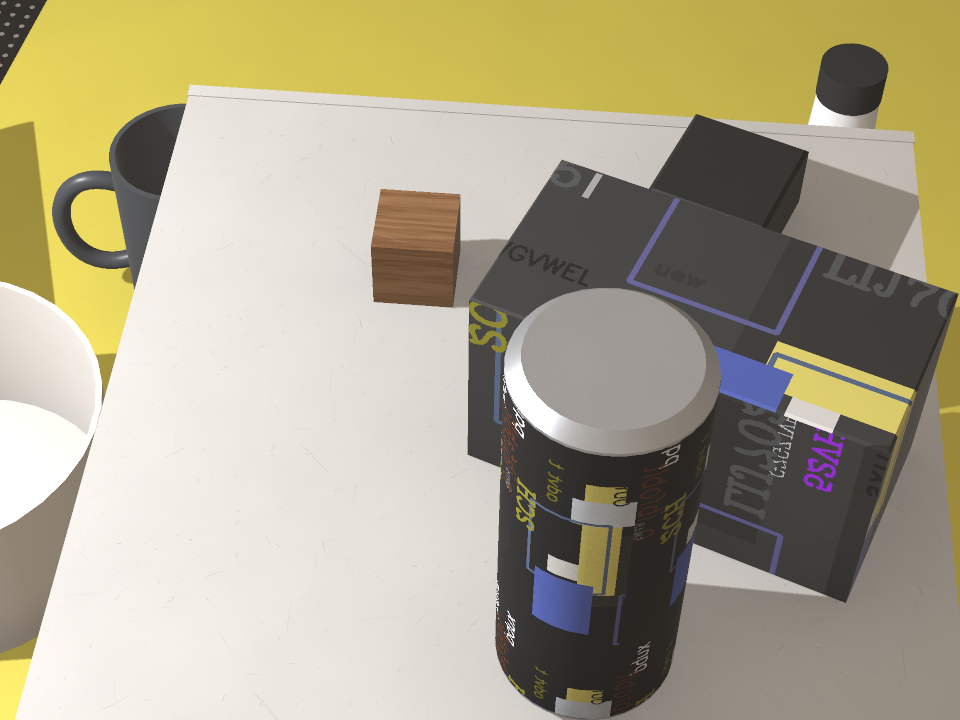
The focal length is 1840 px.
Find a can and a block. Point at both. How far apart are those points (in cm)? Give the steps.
Can: pixel (599, 496), depth ≈ 44.6 cm
Block: pixel (416, 248), depth ≈ 61.7 cm
Difference across the image ≈ 8.6 cm
Depth difference = 61.7 - 44.6 = 17.1 cm
Distance = √(difference across the image² + depth difference²) = √(8.6² + 17.1²) = 19.1 cm
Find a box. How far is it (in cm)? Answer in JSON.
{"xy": [781, 347], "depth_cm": 52.7}
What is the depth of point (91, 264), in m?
1.022
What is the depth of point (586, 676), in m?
0.511
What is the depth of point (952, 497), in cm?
95.9
